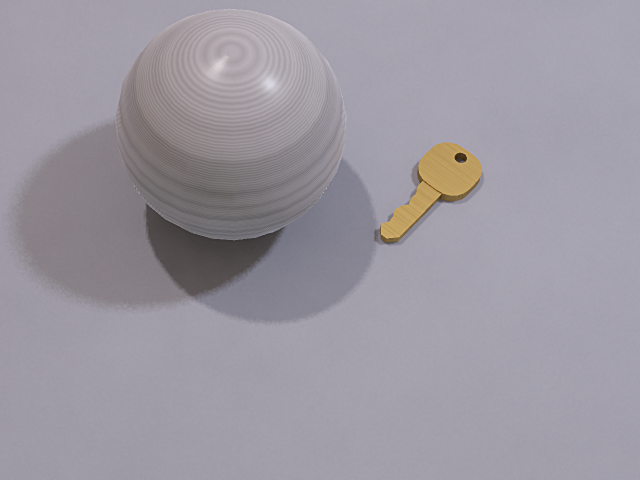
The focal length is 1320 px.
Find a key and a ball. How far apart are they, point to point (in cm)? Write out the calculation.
Key: pixel (435, 186), depth ≈ 41.3 cm
Ball: pixel (230, 124), depth ≈ 35.1 cm
Offset across the image ≈ 6.1 cm
Depth offset = 41.3 - 35.1 = 6.2 cm
Straight-line distance = √(offset across the image² + depth offset²) = √(6.1² + 6.2²) = 8.7 cm
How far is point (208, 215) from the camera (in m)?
0.364
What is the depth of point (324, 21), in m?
0.449
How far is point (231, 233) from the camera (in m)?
0.373
